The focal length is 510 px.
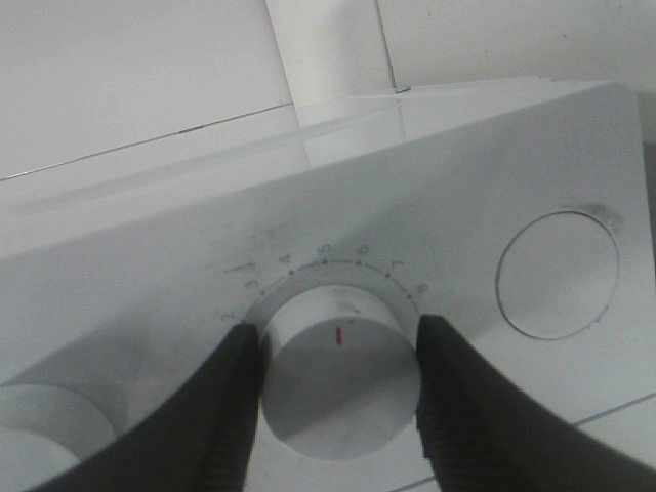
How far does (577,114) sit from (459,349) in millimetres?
67

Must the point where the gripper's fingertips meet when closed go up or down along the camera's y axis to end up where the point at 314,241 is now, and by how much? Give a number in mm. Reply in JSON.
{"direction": "up", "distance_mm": 28}

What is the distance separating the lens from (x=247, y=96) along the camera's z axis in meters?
0.84

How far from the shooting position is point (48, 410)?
0.10m

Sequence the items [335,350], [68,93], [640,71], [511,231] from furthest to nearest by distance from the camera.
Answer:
[68,93], [640,71], [511,231], [335,350]

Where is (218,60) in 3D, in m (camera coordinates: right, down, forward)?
(-0.171, -0.262, 0.812)

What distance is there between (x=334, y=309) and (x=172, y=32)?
2.542 ft

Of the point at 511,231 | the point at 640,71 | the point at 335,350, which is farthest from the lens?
the point at 640,71

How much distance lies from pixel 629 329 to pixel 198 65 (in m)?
0.77

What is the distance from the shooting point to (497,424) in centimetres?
7.9

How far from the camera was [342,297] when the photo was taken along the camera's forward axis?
11.3cm

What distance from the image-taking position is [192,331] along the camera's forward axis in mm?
120

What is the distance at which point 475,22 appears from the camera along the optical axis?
236 mm

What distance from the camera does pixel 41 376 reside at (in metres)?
0.12

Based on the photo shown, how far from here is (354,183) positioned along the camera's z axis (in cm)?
11.8

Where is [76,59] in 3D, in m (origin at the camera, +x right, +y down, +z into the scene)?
(-0.360, -0.239, 0.742)

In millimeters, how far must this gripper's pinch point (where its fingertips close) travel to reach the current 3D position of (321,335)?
18

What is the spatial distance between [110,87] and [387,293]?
75.7 cm

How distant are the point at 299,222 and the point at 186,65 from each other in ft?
2.48

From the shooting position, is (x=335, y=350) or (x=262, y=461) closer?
(x=335, y=350)

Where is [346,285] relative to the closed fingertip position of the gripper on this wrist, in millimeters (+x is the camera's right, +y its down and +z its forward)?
(4, -17, 1)

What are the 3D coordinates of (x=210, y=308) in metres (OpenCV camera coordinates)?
(-0.027, 0.019, 0.119)

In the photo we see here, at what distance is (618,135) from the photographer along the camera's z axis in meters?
0.13

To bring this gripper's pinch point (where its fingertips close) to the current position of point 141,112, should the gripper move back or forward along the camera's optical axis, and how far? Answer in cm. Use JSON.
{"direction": "forward", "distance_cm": 67.1}

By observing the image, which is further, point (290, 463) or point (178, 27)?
point (178, 27)

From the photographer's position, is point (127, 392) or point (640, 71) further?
point (640, 71)

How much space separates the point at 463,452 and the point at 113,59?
0.81 metres
